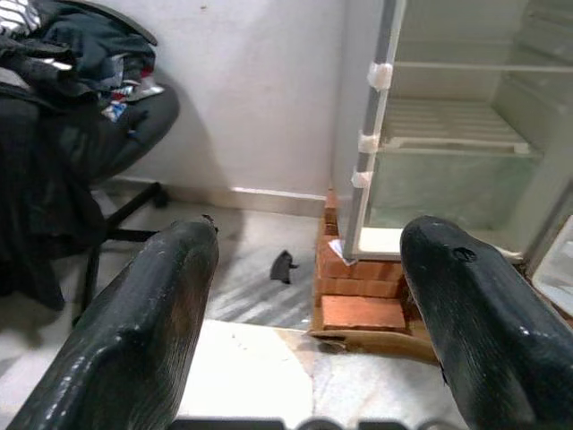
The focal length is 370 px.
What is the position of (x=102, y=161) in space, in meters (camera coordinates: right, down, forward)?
(-0.375, -0.107, 0.735)

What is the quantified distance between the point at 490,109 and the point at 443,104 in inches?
4.56

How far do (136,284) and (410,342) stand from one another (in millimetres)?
937

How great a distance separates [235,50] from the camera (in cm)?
103.8

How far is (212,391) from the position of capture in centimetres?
83.3

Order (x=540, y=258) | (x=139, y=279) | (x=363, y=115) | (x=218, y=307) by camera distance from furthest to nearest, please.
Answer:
(x=218, y=307), (x=540, y=258), (x=363, y=115), (x=139, y=279)

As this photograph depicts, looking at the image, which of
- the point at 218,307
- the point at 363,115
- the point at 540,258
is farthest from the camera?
the point at 218,307

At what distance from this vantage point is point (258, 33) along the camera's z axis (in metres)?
1.00

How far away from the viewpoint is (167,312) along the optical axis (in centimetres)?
6.3

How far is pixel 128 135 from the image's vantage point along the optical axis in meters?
0.80

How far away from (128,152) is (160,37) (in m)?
0.45

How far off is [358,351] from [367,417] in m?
0.16

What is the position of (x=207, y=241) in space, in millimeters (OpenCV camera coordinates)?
(-20, 7, 90)

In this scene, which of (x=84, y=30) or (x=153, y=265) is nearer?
(x=153, y=265)

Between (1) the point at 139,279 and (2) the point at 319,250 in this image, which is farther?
(2) the point at 319,250

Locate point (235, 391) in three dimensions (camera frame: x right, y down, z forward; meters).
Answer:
(-0.119, 0.407, 0.835)

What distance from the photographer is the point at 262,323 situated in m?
0.98

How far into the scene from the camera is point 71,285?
105.5 centimetres

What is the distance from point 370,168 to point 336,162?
1.242 ft

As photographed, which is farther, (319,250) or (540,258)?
(319,250)

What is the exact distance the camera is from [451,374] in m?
0.07

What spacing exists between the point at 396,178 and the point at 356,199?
0.454 ft

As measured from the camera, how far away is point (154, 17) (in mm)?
1017
